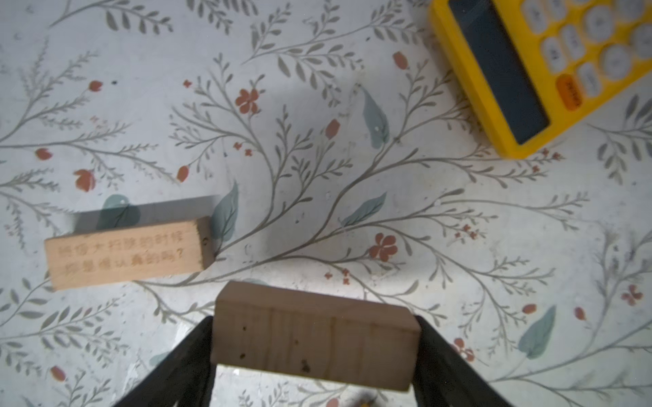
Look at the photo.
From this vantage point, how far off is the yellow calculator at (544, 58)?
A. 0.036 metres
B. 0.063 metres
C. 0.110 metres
C.
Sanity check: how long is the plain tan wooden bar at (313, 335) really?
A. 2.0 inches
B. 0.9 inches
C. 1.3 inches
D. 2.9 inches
D.
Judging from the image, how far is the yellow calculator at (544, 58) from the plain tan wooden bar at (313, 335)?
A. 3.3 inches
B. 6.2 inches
B.
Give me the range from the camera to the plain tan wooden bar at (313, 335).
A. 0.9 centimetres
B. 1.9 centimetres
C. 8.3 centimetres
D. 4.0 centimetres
C.
